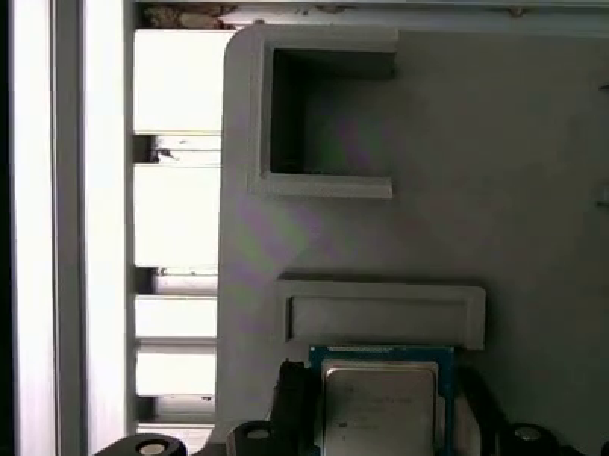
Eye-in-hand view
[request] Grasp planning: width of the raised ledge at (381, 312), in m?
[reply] 0.017 metres
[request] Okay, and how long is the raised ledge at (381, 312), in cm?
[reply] 5.7 centimetres
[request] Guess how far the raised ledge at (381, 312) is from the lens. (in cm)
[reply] 16.6 centimetres
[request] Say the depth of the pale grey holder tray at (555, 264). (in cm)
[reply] 17.4 centimetres
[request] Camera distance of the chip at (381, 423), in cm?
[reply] 15.5 centimetres
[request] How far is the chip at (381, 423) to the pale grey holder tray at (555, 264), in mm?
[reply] 67 millimetres
